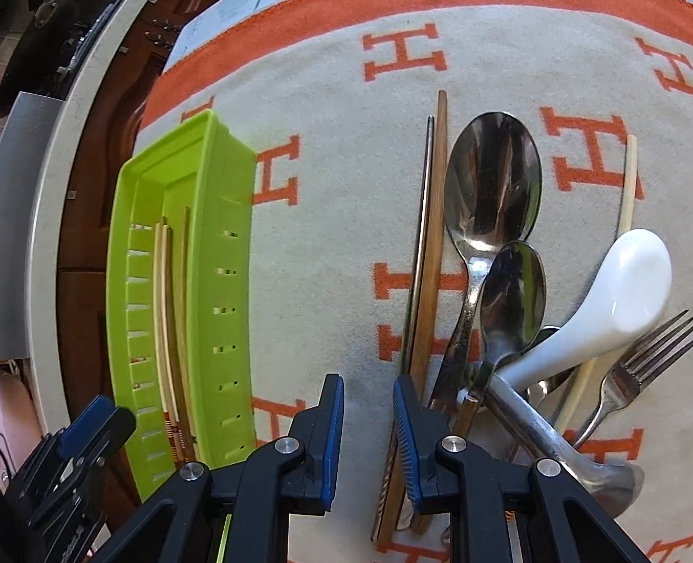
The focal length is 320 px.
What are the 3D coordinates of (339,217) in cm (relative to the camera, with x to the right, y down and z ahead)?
(-0.4, -3.1, 15.3)

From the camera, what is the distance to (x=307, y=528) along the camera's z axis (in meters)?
0.15

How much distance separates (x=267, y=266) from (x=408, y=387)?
0.10 meters

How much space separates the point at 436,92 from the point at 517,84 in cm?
4.2

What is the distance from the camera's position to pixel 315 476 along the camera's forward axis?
6.6 centimetres

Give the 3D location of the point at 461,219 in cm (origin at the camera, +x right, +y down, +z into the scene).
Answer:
(4.4, -2.5, 11.6)

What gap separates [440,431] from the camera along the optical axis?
0.08 meters

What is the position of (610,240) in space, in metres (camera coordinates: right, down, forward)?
(0.110, -0.020, 0.098)

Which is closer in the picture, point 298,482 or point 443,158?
point 298,482

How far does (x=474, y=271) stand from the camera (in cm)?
12.0

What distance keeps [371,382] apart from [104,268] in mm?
387

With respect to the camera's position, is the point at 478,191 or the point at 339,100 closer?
the point at 478,191

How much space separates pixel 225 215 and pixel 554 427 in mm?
187

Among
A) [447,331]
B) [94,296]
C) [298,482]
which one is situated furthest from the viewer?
[94,296]

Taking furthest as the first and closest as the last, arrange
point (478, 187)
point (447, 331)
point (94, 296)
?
point (94, 296) > point (447, 331) > point (478, 187)

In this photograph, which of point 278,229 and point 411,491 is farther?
point 278,229

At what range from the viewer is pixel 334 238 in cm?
15.3

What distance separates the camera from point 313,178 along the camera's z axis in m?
0.16

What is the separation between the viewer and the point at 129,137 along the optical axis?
34.4cm

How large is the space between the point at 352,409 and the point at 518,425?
7.9 centimetres

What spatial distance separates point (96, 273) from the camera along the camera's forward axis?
0.32 m

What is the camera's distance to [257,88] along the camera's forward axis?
0.19m

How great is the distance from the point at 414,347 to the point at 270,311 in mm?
81
